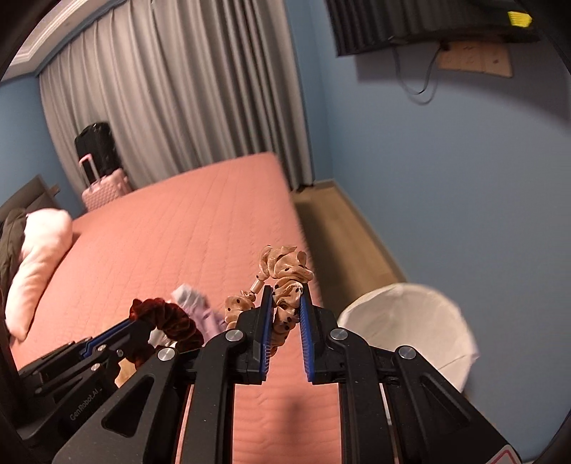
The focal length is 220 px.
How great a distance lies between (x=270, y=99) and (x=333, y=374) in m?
1.694

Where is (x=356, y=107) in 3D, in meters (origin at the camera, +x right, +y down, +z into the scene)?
(0.379, -0.674, 0.960)

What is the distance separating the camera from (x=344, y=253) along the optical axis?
1174 mm

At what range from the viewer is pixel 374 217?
44.62 inches

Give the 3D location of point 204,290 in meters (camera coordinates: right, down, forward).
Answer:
(-0.172, 0.117, 0.445)

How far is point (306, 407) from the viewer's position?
0.237 m

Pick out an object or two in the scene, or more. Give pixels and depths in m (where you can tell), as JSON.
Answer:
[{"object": "tan dotted scrunchie", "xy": [285, 273], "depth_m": 0.128}, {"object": "red scrunchie", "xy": [160, 321]}, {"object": "pillow", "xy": [35, 257]}, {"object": "blue wall", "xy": [446, 178], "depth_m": 0.506}, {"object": "bin", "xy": [406, 321], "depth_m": 0.379}]

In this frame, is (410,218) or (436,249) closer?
(436,249)

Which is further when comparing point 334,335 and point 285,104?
point 285,104

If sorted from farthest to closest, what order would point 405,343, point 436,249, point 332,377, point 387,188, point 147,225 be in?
point 387,188, point 147,225, point 436,249, point 405,343, point 332,377

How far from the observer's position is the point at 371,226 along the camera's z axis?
3.955ft

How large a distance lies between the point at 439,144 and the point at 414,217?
323 millimetres

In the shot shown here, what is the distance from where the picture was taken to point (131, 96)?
1.162m

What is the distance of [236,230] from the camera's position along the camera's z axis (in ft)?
2.008

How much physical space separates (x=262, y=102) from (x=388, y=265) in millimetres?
1362

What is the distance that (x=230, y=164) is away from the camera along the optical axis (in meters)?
1.165

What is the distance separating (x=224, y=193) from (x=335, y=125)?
0.982 meters

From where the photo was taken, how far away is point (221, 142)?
154.4 centimetres
